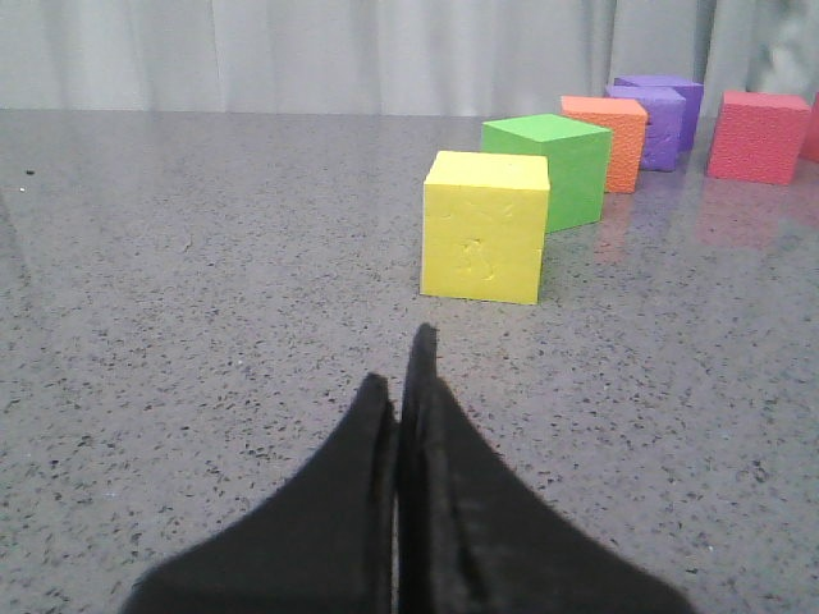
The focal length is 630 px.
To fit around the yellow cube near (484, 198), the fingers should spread 2 inches.
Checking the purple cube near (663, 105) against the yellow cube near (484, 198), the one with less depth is the yellow cube.
